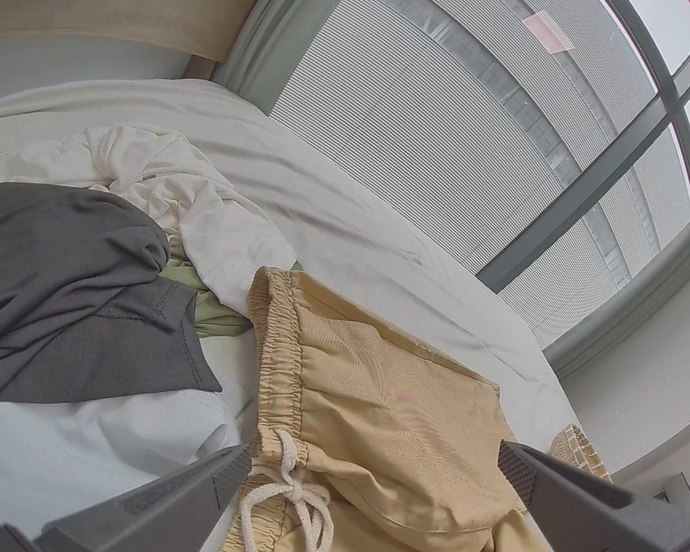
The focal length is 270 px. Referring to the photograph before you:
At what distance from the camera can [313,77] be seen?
3.221 feet

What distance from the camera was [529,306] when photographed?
1.344 meters

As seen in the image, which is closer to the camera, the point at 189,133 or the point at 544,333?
the point at 189,133

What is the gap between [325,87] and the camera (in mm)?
1000

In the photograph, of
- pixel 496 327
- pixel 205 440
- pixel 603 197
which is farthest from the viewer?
pixel 603 197

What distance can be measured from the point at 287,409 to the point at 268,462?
0.037m

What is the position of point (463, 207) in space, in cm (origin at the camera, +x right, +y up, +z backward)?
(56.5, 34.5, -122.2)

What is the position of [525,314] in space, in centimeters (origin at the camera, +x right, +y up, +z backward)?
(106.7, -20.0, -136.9)

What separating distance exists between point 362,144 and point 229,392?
1143mm

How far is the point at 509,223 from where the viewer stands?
124.5cm

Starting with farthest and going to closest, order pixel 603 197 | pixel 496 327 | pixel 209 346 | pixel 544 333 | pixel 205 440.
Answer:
pixel 544 333 > pixel 603 197 > pixel 496 327 > pixel 209 346 > pixel 205 440

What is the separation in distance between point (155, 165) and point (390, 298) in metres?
0.376

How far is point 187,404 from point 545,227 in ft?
5.066

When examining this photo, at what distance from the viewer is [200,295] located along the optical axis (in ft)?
0.703

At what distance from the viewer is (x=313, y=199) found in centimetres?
56.4

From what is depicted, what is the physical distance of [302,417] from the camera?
16.2cm

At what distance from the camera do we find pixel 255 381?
0.208m

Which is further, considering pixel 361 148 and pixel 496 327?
pixel 361 148

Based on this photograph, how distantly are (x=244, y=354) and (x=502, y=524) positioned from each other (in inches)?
12.03

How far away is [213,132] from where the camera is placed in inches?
20.05

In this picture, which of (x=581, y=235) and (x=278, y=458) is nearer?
(x=278, y=458)

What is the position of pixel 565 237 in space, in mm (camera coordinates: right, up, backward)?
(1130, 238, -1130)

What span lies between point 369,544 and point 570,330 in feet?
6.112
